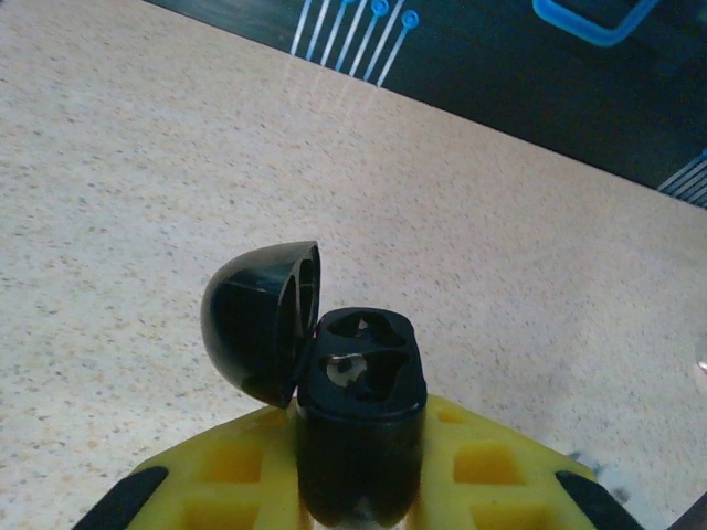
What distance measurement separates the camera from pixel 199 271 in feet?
0.999

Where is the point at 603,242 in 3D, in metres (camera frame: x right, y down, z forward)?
(0.315, -0.028, 0.537)

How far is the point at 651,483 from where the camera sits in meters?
0.354

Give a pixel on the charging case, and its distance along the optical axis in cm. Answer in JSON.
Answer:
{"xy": [365, 381], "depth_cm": 7.4}

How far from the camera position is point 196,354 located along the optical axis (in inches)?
10.70

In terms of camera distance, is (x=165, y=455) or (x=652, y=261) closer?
(x=165, y=455)

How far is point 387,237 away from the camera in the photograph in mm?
394

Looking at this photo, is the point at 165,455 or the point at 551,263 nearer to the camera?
the point at 165,455

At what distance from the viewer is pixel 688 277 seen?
57.1 centimetres

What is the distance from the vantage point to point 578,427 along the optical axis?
1.172ft

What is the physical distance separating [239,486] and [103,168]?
330mm

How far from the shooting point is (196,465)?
0.063 m

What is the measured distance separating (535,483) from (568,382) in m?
0.371

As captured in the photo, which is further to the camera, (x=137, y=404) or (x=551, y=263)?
(x=551, y=263)

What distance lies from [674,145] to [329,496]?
76.1 cm

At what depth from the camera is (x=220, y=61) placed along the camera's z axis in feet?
1.457

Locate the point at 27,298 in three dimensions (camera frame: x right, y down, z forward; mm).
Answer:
(-193, 20, 252)

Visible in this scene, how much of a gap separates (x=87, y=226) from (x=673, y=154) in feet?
2.476
